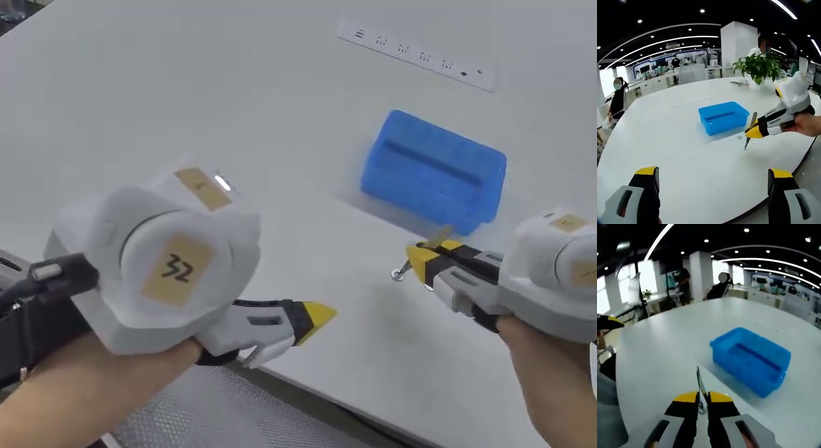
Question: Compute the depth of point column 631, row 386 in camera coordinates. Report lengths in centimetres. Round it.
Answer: 16

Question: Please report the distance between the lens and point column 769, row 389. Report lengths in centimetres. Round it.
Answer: 13

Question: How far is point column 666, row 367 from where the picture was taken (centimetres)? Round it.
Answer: 23

